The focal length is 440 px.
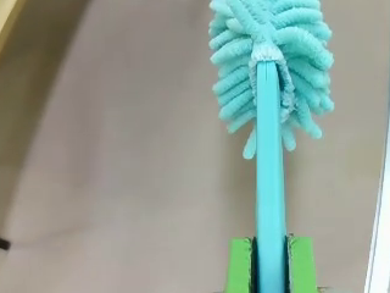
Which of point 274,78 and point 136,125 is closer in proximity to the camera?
point 274,78

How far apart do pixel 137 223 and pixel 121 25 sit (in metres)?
0.26

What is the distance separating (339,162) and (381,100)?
10.0 cm

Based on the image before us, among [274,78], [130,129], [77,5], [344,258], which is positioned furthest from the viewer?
[77,5]

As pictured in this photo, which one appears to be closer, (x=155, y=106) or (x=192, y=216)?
(x=192, y=216)

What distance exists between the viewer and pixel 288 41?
197mm

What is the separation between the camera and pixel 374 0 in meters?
0.56

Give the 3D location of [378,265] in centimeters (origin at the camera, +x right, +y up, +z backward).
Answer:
(25.7, -17.1, -57.7)

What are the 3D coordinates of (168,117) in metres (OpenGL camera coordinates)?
(-0.031, 0.033, -0.517)

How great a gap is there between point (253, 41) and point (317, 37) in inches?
1.39

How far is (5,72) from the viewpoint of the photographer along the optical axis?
1.823 feet

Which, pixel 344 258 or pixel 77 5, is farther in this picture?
pixel 77 5

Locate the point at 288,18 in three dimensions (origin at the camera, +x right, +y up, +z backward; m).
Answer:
(0.044, 0.061, -0.204)

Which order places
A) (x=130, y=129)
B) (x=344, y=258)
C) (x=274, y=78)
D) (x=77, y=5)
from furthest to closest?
(x=77, y=5), (x=130, y=129), (x=344, y=258), (x=274, y=78)

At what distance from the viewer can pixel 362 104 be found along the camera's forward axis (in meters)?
0.51

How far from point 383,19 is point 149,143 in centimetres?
35.3

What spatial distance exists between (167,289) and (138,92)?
0.765 feet

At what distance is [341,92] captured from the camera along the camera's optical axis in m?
0.52

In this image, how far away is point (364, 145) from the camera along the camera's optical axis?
1.609ft

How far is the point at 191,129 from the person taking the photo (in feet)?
1.67

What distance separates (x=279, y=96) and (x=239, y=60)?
3.8 cm

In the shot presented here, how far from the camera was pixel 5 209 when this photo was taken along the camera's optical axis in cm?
49.2

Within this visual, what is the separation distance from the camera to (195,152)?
1.645ft
